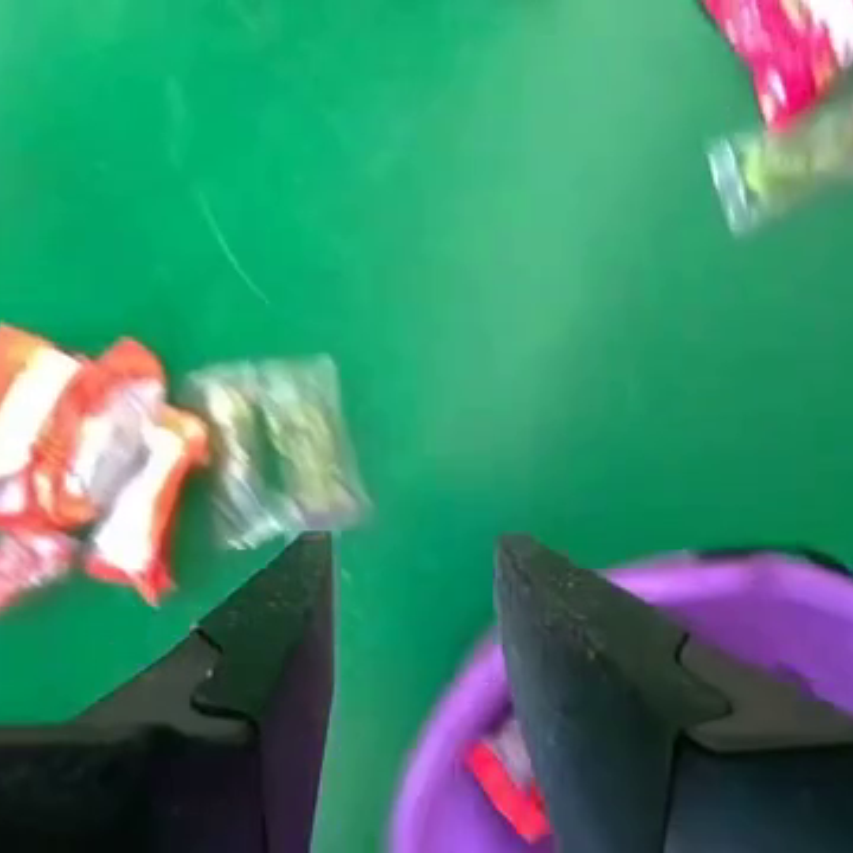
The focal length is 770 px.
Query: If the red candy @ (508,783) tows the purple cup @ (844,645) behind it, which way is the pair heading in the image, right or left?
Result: Left
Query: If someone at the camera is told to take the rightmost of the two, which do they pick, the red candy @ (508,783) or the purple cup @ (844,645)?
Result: The purple cup
